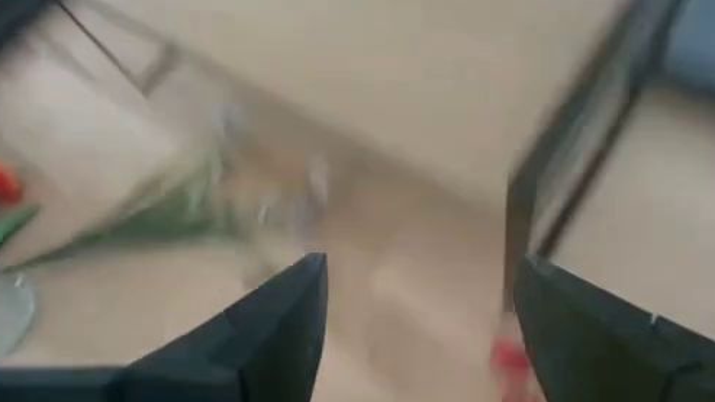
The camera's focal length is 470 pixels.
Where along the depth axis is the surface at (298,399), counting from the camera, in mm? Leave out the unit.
82
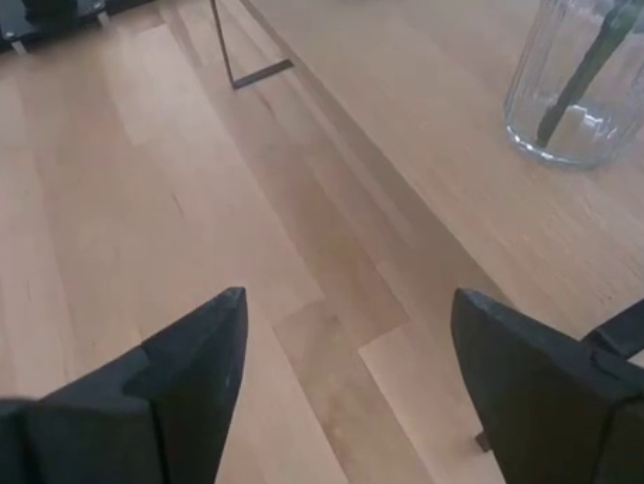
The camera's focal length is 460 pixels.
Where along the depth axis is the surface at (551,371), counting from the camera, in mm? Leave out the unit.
70
